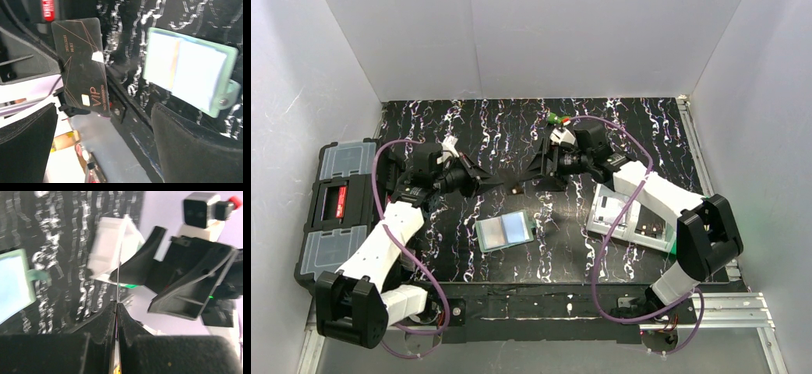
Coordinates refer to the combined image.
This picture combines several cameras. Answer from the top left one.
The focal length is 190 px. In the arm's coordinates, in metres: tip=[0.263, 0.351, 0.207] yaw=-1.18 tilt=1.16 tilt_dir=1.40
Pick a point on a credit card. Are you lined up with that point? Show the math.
Credit card: at (83, 63)
Going straight down, the gripper lands at: (238, 70)
Offset right in the image ≈ -0.029 m
Offset up in the image ≈ 0.027 m
Image right, in the arm's axes = (cos(yaw), sin(yaw)) = (cos(-1.18), sin(-1.18)) = (0.381, -0.925)
Image up, in the arm's axes = (-sin(yaw), cos(yaw)) = (0.925, 0.381)
Move = offset right × image right + offset up × image up = -0.029 × (0.381, -0.925) + 0.027 × (0.925, 0.381) = (0.014, 0.037) m
Goal = tip + move = (0.263, 0.351) + (0.014, 0.037) = (0.277, 0.388) m
Length of the move = √(0.014² + 0.037²) = 0.040 m
Lined up (within 0.02 m)? 0.040 ≥ 0.02, so no
